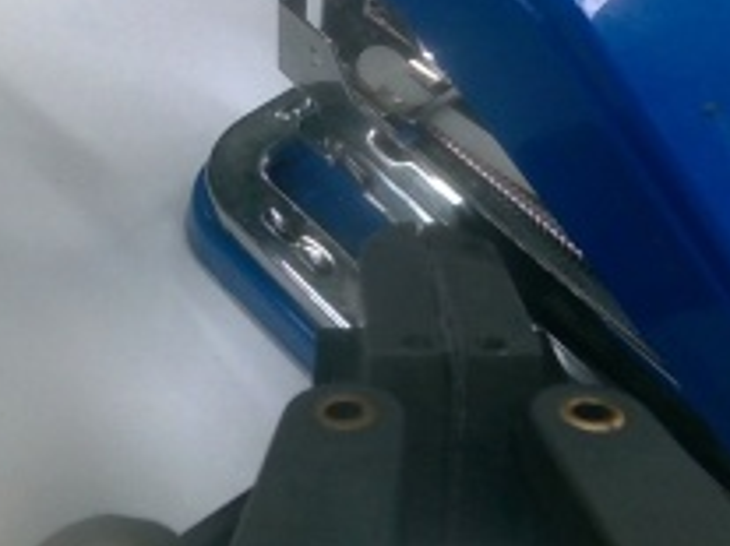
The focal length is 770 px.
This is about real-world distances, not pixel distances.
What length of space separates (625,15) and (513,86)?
0.041 ft

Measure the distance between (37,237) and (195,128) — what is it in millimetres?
37

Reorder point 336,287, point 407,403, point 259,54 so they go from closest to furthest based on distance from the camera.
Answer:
point 407,403 → point 336,287 → point 259,54

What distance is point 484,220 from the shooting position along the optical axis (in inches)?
3.85

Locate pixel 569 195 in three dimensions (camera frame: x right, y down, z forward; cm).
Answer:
(2.0, -0.8, 7.6)

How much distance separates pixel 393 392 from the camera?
65 mm

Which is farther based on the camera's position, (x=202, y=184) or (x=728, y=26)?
(x=202, y=184)

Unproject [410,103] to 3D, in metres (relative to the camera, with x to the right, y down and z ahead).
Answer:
(0.006, -0.024, 0.108)

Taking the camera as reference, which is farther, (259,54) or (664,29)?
(259,54)

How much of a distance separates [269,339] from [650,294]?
0.217 ft

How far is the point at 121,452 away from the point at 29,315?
1.16 inches

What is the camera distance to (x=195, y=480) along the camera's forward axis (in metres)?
0.11

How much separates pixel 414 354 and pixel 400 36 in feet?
0.20

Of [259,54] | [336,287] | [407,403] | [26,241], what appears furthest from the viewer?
[259,54]

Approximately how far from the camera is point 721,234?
7.1cm

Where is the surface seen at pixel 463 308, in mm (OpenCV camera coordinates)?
(9, 3, 71)

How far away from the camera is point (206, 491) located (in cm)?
11.1

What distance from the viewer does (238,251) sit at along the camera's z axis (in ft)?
0.40

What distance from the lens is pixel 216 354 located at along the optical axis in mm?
123

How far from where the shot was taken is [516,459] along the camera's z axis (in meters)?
0.07

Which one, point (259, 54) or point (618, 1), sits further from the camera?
point (259, 54)

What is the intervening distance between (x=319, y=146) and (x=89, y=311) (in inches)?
1.83

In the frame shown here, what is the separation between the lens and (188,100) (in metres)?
0.15
